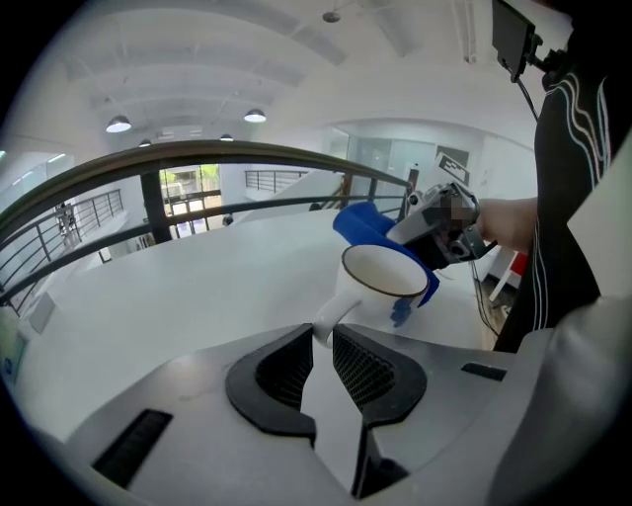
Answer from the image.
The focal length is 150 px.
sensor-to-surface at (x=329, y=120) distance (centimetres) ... 286.3
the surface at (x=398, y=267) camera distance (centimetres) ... 13.8
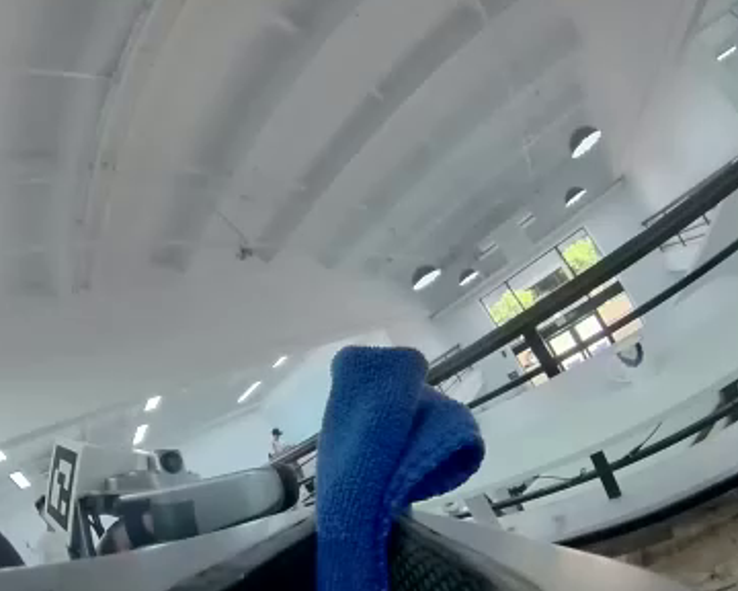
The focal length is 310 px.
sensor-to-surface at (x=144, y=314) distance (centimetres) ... 325.4
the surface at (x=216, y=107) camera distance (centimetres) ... 247.2
